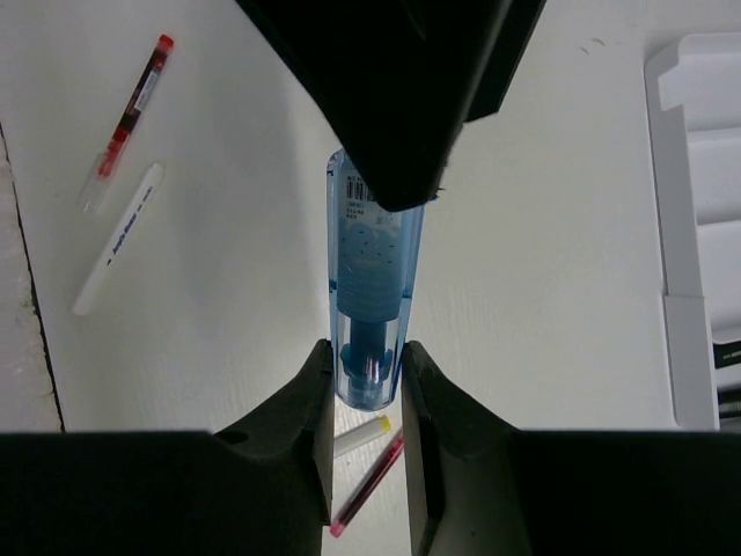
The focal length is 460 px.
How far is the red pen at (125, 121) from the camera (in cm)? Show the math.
Physical span ≈ 14.1 cm
Opposite edges: (83, 211), (166, 36)
Apparent span = √((166 − 83)² + (211 − 36)²) = 194 px
Distance = focal length × physical span / apparent span = 460 × 14.1 / 194 = 33.4 cm
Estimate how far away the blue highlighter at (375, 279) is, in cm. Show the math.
Physical span ≈ 2.5 cm
Opposite edges: (329, 281), (414, 279)
Apparent span = √((414 − 329)² + (281 − 279)²) = 85 px
Distance = focal length × physical span / apparent span = 460 × 2.5 / 85 = 13.5 cm
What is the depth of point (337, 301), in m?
0.14
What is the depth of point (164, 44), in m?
0.33
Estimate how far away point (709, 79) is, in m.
0.42
